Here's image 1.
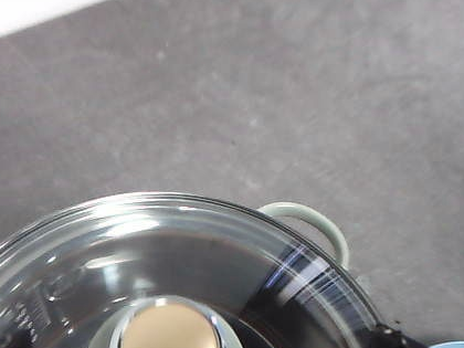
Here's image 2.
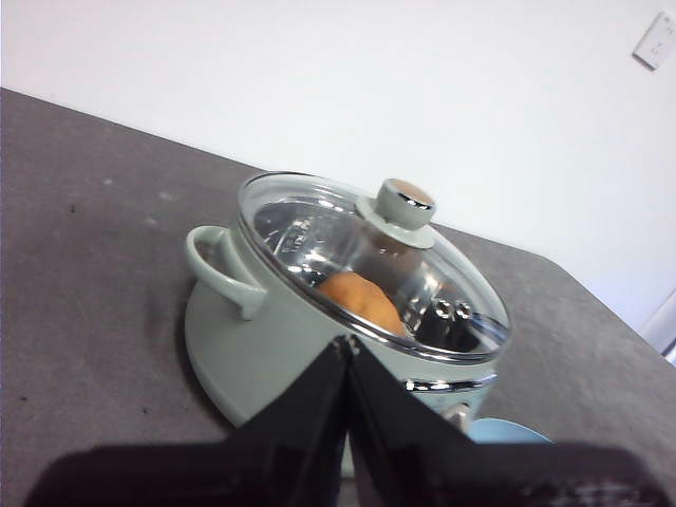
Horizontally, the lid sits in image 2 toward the right.
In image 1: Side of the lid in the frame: left.
